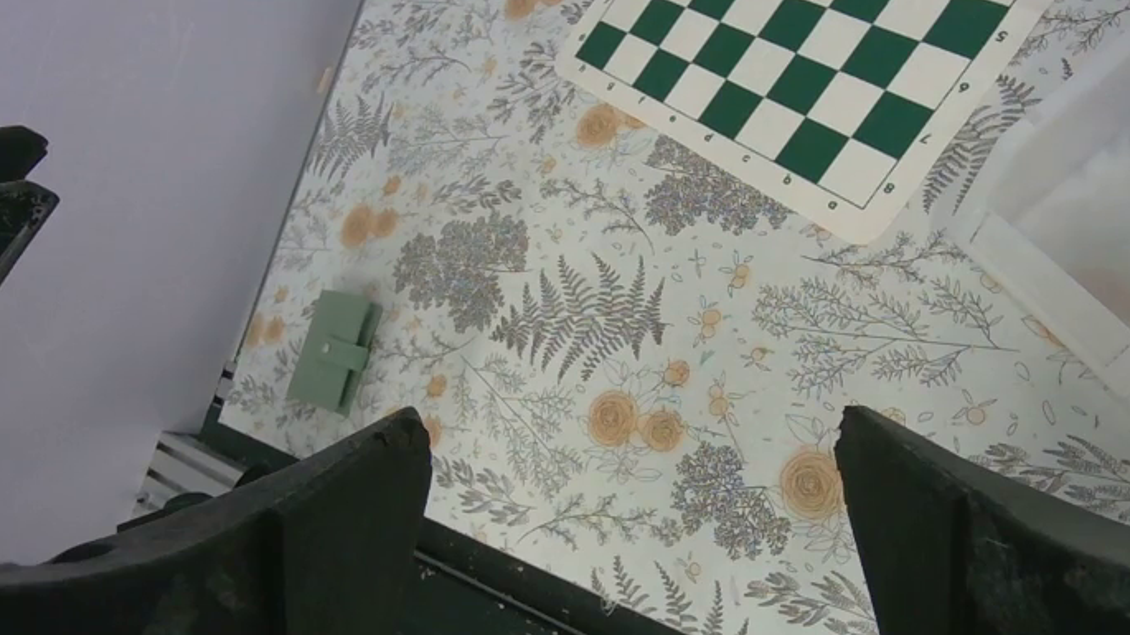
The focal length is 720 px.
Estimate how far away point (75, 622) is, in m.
0.06
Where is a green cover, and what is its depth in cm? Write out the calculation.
Position in the image: (330, 362)
Opposite edges: (317, 405), (353, 296)
Span in the image = sqrt((353 - 317)^2 + (405 - 296)^2) = 115 px
Physical span: about 10.4 cm
Distance = focal length * physical span / span in the image = 720 * 10.4 / 115 = 65.1 cm
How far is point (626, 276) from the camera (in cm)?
52.0
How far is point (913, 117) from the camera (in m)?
0.44
